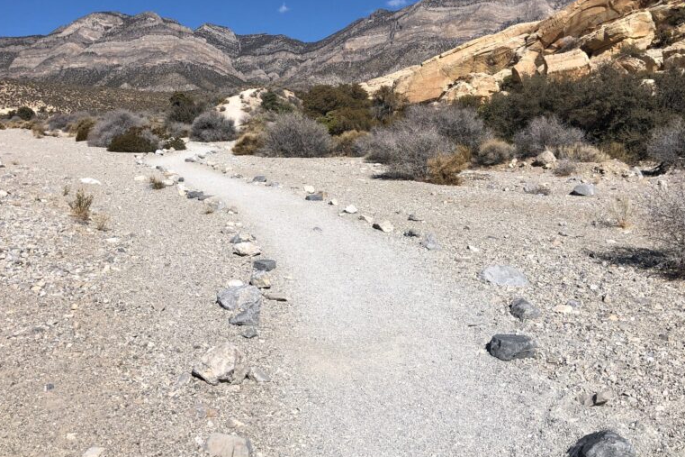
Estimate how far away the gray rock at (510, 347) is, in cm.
366.4
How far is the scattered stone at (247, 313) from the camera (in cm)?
426.6
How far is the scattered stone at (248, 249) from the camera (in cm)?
621.5
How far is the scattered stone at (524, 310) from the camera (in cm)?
434.4
